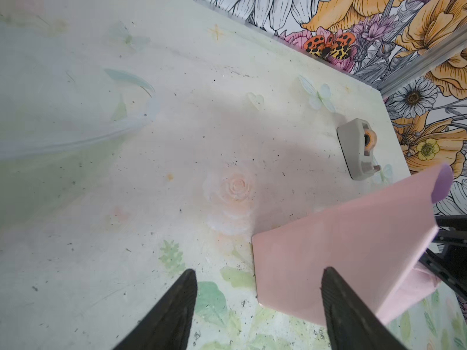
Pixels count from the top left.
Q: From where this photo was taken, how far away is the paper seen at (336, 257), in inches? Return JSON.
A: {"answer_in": 5.7}
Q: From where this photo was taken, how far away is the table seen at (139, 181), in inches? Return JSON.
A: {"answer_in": 8.5}
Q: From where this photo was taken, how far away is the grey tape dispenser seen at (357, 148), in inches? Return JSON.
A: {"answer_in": 16.1}
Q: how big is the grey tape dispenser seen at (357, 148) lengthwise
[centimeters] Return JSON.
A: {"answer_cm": 11.8}
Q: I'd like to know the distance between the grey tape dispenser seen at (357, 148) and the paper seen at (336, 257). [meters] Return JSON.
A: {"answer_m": 0.318}
